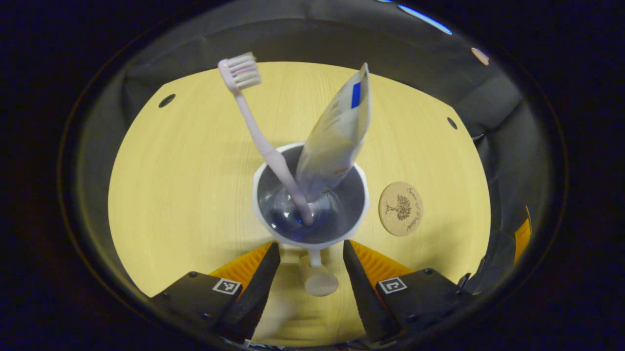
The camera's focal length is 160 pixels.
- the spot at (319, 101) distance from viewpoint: 28.6 centimetres
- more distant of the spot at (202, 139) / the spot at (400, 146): the spot at (400, 146)
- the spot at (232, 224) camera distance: 18.9 centimetres
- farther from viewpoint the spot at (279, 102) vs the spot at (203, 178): the spot at (279, 102)
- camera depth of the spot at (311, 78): 31.5 centimetres
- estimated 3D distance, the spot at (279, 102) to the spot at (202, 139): 16.8 centimetres
